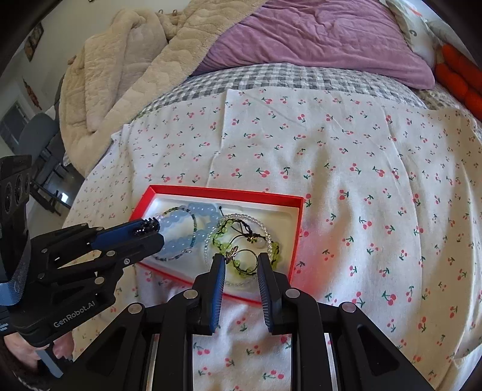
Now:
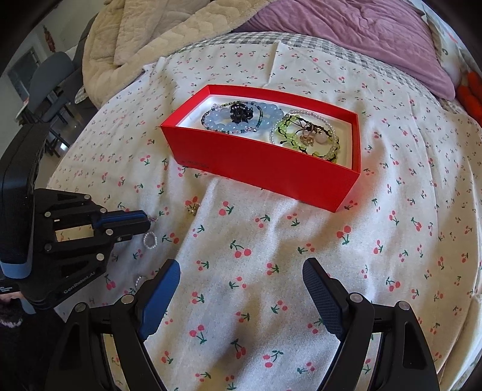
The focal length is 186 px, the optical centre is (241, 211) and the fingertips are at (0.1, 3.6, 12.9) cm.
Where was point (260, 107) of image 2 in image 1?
[195, 214]
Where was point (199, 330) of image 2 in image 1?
out of view
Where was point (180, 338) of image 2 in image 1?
out of view
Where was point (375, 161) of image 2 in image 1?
[338, 237]
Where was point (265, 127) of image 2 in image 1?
[201, 239]
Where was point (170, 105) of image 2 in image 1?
[131, 199]
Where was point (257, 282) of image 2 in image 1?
[219, 371]
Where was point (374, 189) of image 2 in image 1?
[330, 281]
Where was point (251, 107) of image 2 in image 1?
[188, 214]
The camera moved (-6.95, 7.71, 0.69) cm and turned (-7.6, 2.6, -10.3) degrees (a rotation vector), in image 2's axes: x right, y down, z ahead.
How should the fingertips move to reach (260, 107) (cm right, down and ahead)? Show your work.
Match in image 1: (195, 214)
Lens distortion: too large to triangulate
Depth ~ 17.1 cm
Right of the camera ~ 1.9 cm
Down from the camera ~ -10.9 cm
From the fingertips = (right, down, depth) - fingertips = (1.9, -10.9, 17.1) - (0.1, 3.6, 12.9) = (1.8, -14.5, 4.2) cm
Between the fingers? no
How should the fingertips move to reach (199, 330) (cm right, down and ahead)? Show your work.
Match in image 1: out of view, so can't triangulate
Depth ~ 12.5 cm
Right of the camera ~ -3.4 cm
Down from the camera ~ 9.6 cm
From the fingertips = (right, down, depth) - fingertips = (-3.4, 9.6, 12.5) - (0.1, 3.6, 12.9) = (-3.5, 6.0, -0.4) cm
Between the fingers? no
